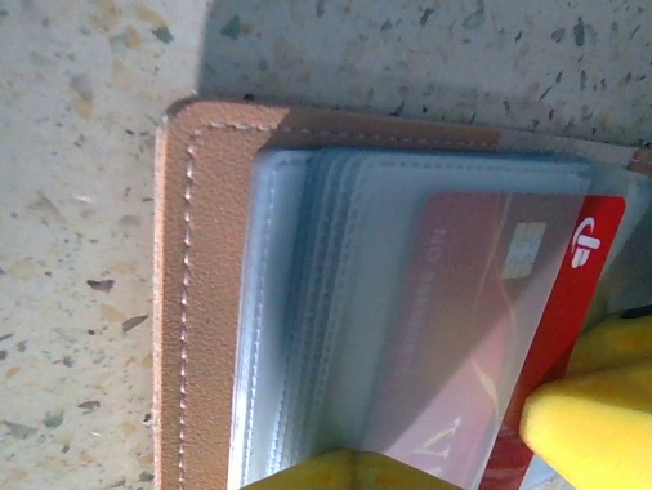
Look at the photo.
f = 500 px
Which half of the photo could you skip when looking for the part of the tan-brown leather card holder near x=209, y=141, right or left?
Right.
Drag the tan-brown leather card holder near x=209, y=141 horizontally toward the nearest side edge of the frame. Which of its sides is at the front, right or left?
Left.
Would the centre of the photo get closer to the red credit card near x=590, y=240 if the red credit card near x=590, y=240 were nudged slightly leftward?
Yes.
